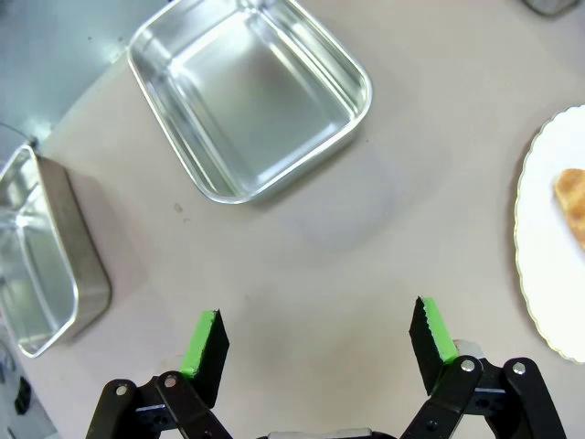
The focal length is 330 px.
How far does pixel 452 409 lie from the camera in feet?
0.231

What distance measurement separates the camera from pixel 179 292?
0.843ft

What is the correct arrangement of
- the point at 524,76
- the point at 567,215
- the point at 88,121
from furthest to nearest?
the point at 88,121 → the point at 524,76 → the point at 567,215

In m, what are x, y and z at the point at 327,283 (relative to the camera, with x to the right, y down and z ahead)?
(0.026, 0.043, 0.237)

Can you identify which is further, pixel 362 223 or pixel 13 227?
pixel 13 227

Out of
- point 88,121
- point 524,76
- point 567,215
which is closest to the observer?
point 567,215

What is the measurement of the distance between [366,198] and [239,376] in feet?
0.559

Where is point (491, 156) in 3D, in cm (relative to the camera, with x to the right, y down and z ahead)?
(15.4, -5.2, 22.2)

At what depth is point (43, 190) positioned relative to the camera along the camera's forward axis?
0.231 meters

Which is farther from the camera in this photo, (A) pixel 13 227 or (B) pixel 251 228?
(A) pixel 13 227

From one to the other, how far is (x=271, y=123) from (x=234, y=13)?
11.8 cm

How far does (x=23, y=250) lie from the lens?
293 millimetres

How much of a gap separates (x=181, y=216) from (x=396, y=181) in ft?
0.561

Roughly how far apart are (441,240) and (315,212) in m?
0.096

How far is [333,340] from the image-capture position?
0.233 metres

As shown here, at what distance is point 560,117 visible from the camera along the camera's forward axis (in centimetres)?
19.6

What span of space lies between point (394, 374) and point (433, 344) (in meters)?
0.137

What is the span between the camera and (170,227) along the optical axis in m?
0.262

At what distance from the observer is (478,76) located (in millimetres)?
227

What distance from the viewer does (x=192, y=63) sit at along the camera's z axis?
0.264 metres

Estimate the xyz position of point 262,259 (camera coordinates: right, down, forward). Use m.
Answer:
(-0.022, 0.026, 0.247)

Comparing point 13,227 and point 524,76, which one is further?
point 13,227

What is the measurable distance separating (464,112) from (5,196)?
459 millimetres
